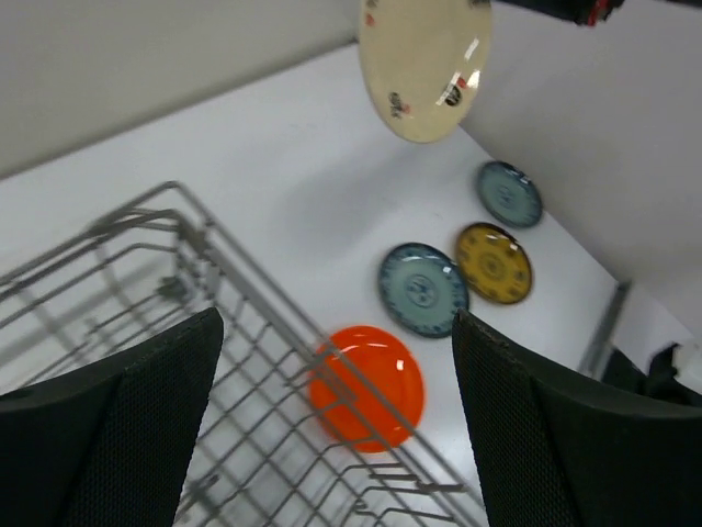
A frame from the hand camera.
lateral correction for the orange-red plate at <386, 362>	right
fingertip distance (the round cream plate at <425, 48>) (mm)	246
the dish rack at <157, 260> lateral displacement from the fingertips (mm; use signs: + is left)	225
